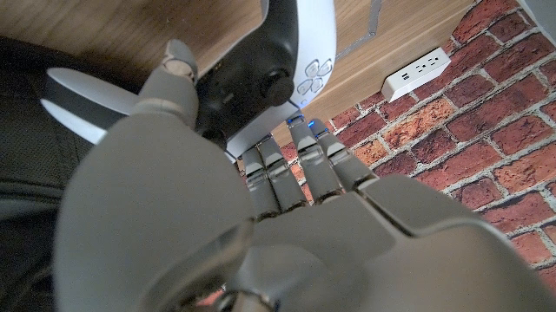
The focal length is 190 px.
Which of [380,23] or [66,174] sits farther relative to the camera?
[380,23]

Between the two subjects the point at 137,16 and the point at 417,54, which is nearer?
the point at 137,16

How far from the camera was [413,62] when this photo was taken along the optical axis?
50.5 centimetres

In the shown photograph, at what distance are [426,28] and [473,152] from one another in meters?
0.313

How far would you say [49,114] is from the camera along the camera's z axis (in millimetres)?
141

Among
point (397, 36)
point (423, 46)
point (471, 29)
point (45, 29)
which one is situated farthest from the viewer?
point (471, 29)

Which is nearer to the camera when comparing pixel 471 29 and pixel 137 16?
pixel 137 16

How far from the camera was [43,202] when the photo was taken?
142 mm

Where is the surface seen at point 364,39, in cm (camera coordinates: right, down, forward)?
(16.7, -20.5, 35.4)

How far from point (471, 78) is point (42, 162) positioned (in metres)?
0.810

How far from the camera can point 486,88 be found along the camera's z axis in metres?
0.494

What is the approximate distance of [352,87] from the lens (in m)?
0.504

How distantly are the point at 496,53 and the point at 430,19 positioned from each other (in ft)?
0.924

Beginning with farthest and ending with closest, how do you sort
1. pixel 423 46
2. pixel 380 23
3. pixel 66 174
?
pixel 423 46 → pixel 380 23 → pixel 66 174

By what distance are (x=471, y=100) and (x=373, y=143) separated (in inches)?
9.68

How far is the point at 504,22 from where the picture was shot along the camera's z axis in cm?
49.4

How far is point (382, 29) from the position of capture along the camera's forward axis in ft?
1.150

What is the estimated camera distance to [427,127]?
544 mm

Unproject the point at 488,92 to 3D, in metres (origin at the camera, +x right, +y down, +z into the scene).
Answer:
(0.549, -0.162, 0.493)

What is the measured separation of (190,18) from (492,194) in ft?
2.266

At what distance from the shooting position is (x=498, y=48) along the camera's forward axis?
0.493 metres

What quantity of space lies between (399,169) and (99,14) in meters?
0.664

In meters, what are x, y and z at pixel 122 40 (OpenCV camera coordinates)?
(-0.156, -0.115, 0.200)
